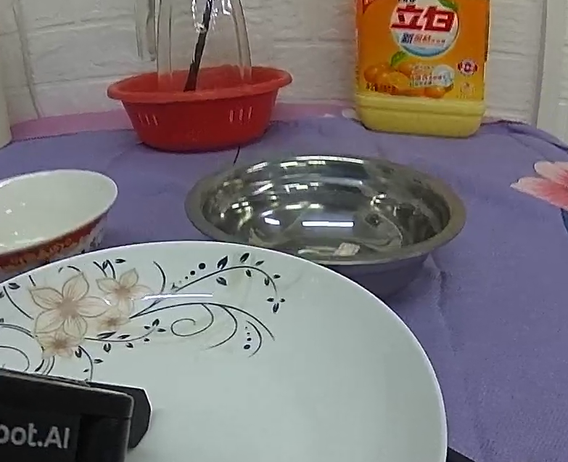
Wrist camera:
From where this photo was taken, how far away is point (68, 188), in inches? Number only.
12.3
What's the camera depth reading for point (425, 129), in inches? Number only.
22.1
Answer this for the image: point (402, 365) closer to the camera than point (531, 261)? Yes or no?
Yes.
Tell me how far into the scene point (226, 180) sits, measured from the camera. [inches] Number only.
12.2
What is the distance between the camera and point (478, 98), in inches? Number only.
21.6
